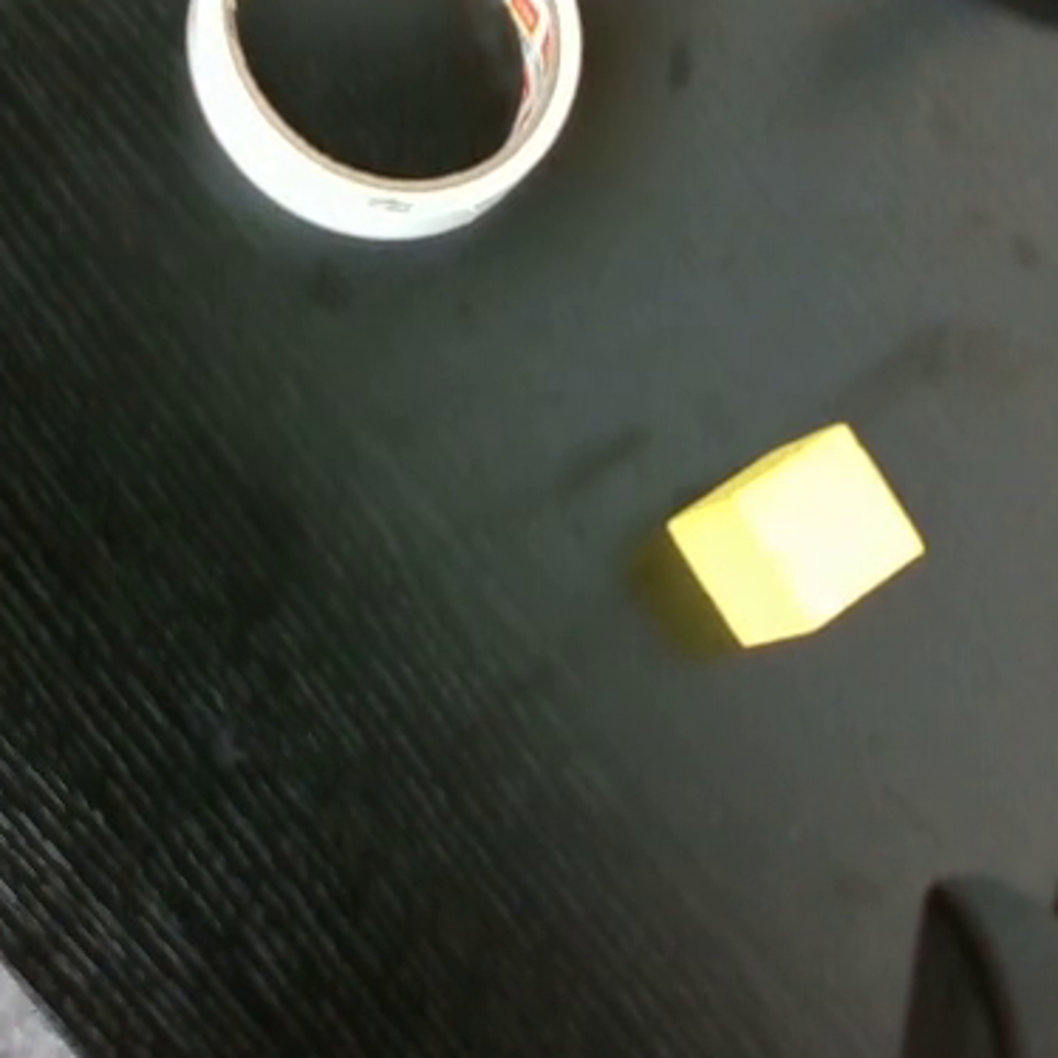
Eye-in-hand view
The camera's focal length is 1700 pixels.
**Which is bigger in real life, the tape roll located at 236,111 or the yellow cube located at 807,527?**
the tape roll

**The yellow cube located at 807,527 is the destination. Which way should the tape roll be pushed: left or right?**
right

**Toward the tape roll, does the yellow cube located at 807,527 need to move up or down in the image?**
up

